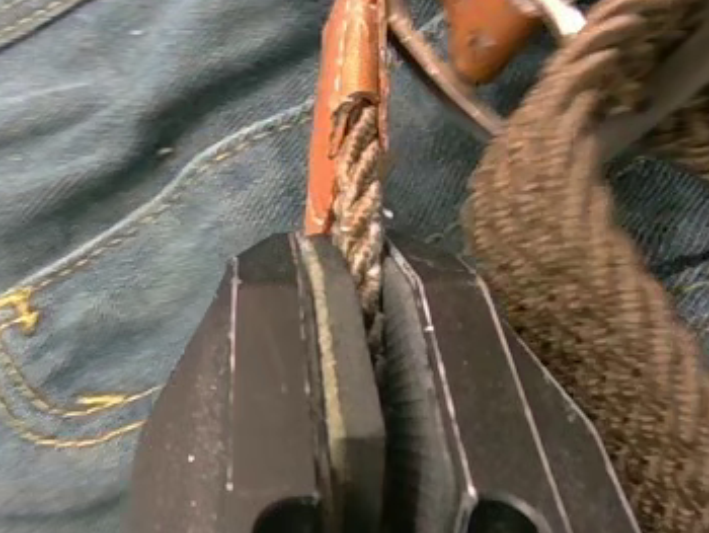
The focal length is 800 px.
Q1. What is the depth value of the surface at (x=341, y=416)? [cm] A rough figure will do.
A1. I'd say 6 centimeters.

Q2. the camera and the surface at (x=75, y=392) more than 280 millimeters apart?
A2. No

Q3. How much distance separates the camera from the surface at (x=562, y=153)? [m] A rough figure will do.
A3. The camera is 0.08 meters from the surface at (x=562, y=153).

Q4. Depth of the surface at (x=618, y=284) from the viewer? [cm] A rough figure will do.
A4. I'd say 8 centimeters.

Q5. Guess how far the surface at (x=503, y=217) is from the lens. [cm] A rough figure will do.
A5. About 9 centimeters.

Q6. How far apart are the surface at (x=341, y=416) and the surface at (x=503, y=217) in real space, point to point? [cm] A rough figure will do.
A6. The distance is about 3 centimeters.

